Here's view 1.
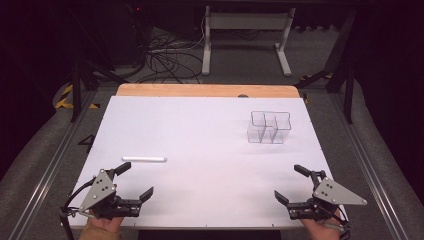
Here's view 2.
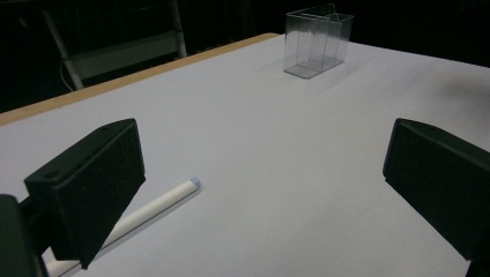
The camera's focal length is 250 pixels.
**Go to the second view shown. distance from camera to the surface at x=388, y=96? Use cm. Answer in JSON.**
{"estimate_cm": 39.3}

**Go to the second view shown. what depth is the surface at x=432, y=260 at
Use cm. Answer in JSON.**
{"estimate_cm": 18.8}

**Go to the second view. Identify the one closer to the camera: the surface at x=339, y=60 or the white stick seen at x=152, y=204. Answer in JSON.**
{"estimate": "white stick seen at x=152, y=204"}

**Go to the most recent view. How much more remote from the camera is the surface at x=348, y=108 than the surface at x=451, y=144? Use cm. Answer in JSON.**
{"estimate_cm": 29.8}

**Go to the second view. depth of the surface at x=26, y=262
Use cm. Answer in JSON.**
{"estimate_cm": 4.3}

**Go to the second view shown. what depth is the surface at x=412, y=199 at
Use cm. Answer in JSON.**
{"estimate_cm": 8.0}

